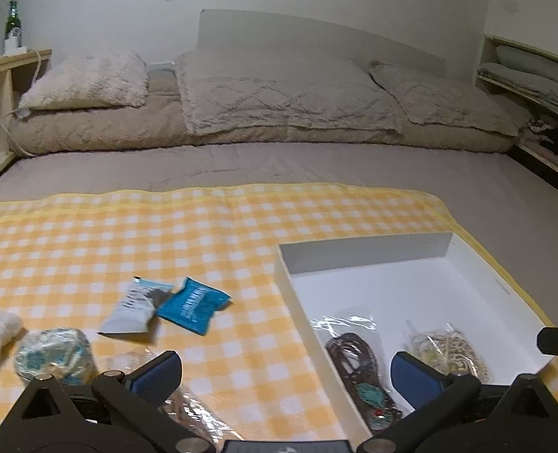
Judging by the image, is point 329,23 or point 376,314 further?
point 329,23

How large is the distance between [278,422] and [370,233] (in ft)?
1.22

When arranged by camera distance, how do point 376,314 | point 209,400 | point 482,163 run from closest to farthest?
1. point 209,400
2. point 376,314
3. point 482,163

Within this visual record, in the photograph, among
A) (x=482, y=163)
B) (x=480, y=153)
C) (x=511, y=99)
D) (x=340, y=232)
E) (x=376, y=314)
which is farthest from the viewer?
(x=511, y=99)

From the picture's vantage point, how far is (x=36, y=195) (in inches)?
20.68

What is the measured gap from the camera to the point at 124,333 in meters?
0.30

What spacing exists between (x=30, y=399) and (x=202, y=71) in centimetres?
100.5

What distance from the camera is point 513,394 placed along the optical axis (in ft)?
0.20

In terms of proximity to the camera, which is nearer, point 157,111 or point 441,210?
point 441,210

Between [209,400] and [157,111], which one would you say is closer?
[209,400]

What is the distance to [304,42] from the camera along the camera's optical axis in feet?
3.72

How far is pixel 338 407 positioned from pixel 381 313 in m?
0.16

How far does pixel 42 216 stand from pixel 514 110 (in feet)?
6.32

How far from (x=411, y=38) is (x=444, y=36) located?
0.22 metres

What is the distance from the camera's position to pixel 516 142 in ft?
4.01

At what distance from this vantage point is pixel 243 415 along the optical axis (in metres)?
0.25

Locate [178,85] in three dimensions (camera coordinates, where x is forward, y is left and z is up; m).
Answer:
(0.881, 0.306, 0.449)

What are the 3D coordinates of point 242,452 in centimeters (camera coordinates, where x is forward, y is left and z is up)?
(5.2, 0.8, -4.6)

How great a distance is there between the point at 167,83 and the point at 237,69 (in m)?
0.22

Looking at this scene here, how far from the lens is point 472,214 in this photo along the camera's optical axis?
68.0 cm

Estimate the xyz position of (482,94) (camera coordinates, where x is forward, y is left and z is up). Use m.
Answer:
(1.225, -0.970, 0.698)

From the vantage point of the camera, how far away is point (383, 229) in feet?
1.83

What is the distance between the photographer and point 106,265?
0.40 meters
